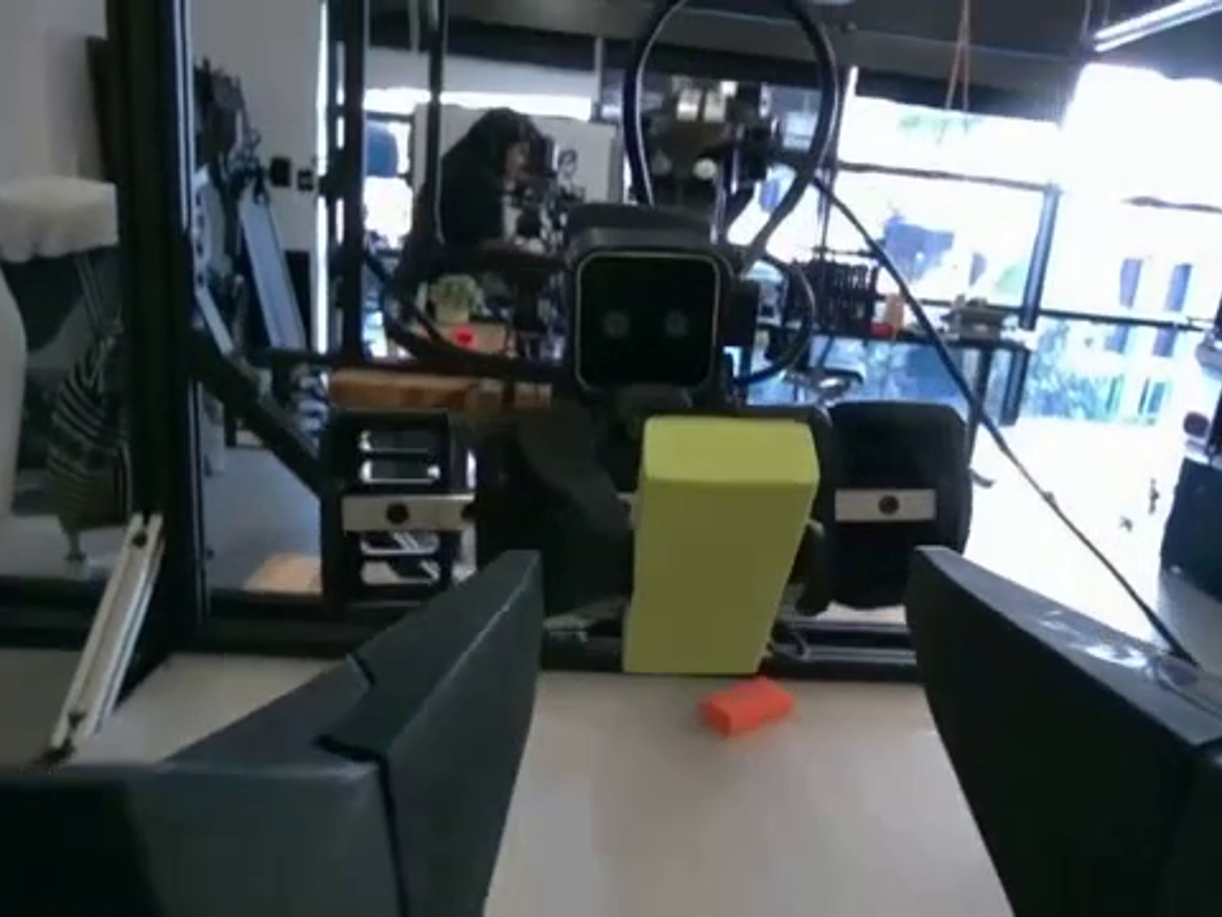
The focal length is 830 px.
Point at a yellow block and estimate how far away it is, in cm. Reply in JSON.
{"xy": [731, 469], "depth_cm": 14.4}
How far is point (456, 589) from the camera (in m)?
0.095
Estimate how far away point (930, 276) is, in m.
4.519
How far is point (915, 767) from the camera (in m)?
0.546
